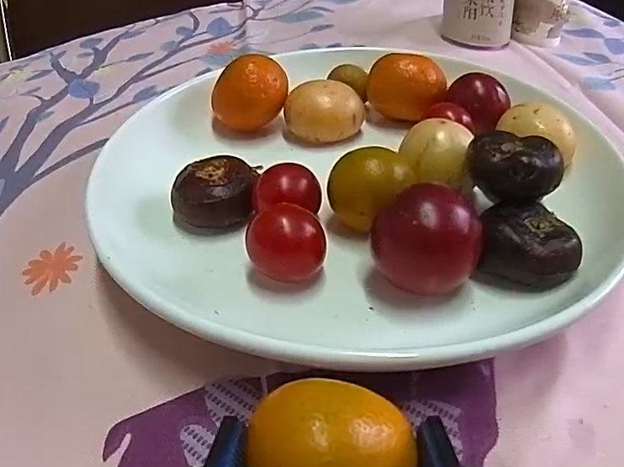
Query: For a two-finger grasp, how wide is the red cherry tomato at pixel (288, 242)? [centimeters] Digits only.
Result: 3.0
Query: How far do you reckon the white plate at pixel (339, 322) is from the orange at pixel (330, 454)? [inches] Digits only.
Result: 3.5
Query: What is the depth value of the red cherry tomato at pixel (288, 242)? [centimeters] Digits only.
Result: 18.6
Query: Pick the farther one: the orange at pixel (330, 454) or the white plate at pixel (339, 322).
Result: white plate
